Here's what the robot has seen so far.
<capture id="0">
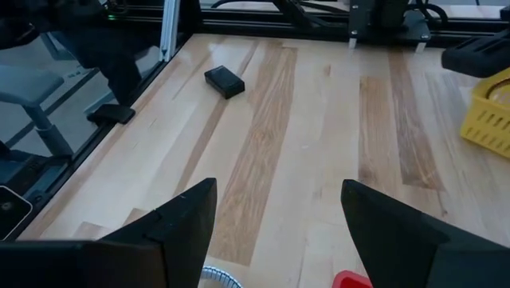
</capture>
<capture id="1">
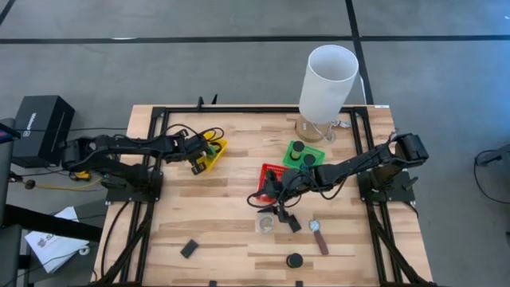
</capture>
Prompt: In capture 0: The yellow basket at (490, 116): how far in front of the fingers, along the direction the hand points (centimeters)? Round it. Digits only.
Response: 15

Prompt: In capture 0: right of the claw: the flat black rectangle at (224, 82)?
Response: no

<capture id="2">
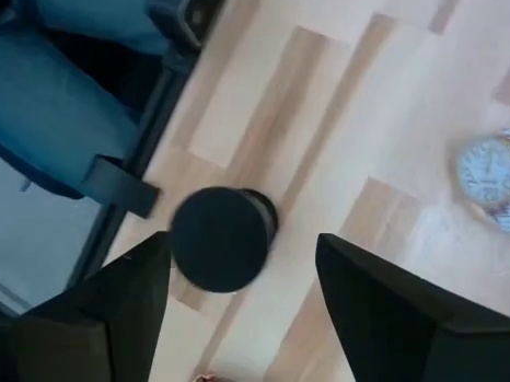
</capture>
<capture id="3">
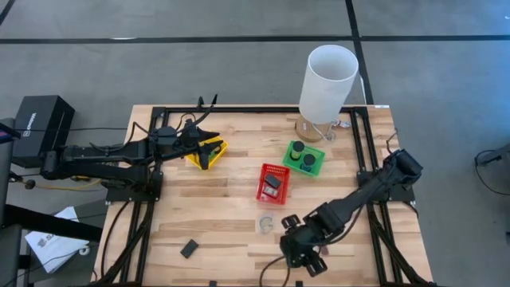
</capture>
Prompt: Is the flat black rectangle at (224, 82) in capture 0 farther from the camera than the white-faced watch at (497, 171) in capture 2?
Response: yes

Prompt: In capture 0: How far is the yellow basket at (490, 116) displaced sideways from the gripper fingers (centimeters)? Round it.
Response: right 22

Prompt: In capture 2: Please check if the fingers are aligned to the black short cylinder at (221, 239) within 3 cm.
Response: yes

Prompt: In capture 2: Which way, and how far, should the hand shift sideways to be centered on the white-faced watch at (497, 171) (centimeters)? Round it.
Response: right 14

